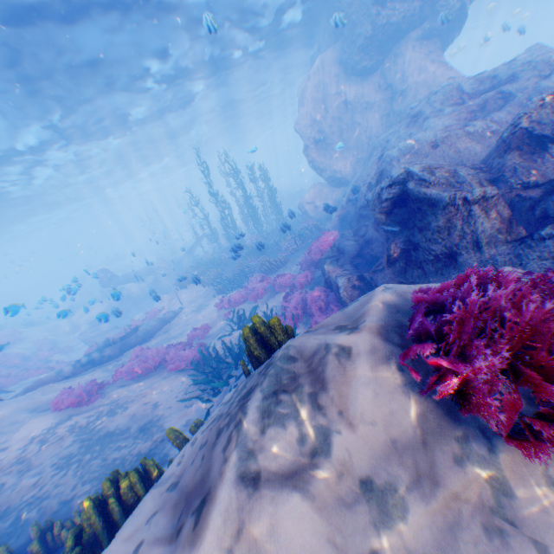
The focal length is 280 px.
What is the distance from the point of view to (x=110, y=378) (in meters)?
10.5

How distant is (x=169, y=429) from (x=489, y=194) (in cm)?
634

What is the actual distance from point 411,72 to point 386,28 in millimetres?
2683

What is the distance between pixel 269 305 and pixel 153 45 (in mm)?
13894

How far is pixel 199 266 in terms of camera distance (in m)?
22.3

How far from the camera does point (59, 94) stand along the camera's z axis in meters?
14.1

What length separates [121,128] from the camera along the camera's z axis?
21422 mm

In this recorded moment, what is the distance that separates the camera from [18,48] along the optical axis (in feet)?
34.2

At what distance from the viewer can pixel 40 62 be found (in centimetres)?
1152

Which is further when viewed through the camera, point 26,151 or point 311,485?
point 26,151

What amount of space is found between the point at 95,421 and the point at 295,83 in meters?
33.2

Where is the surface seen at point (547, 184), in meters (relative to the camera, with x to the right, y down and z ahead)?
(4.87, -1.66, 4.98)

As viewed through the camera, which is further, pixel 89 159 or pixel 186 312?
pixel 89 159

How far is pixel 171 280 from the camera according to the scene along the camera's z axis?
2758 cm

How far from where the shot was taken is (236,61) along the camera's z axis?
61.9 ft

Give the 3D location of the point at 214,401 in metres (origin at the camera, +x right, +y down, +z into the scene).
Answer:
(-1.78, 3.52, 7.85)

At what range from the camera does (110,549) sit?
85.4 inches

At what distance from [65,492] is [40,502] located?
48 cm

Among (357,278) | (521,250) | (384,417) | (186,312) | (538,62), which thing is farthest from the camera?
(186,312)

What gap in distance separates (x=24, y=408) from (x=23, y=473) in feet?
11.1

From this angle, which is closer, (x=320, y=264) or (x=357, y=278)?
(x=357, y=278)

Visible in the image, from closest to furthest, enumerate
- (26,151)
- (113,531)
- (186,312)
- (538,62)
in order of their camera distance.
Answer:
(113,531), (538,62), (186,312), (26,151)

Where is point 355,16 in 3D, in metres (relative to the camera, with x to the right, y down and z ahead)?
(4.37, -14.52, 15.46)
